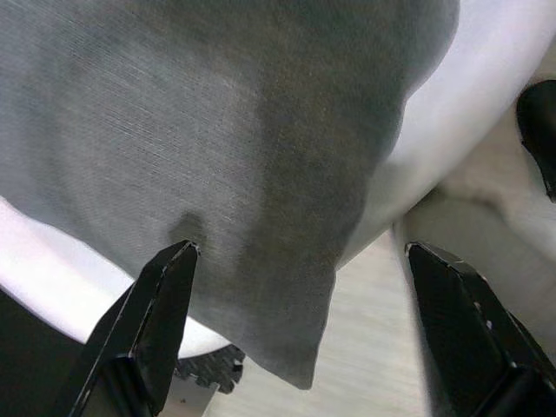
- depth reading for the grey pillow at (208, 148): 13.8 cm.
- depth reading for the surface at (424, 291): 10.5 cm.
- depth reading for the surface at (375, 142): 15.6 cm.
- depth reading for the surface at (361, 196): 16.2 cm.
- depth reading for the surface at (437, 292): 9.6 cm.
